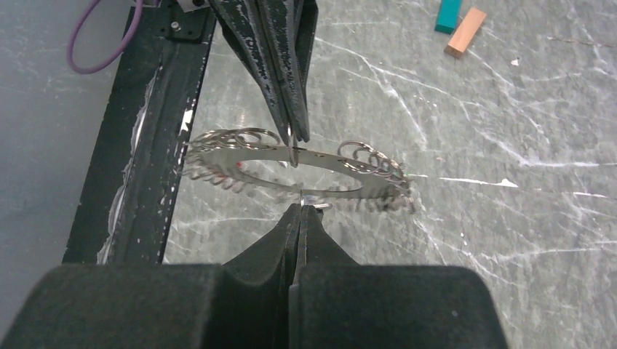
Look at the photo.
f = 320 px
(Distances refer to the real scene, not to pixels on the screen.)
- point-to-point distance the spot at (501, 252)–the spot at (423, 163): 5.6 inches
- camera-to-spot at (516, 41) distance: 17.7 inches
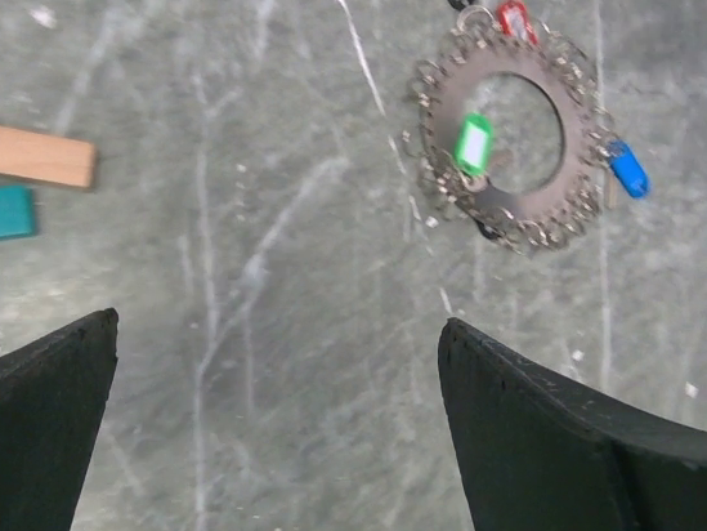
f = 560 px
- point-to-point distance the spot at (696, 27)–the spot at (236, 401): 18.4 inches
- camera-to-spot at (1, 512) distance: 3.4 inches
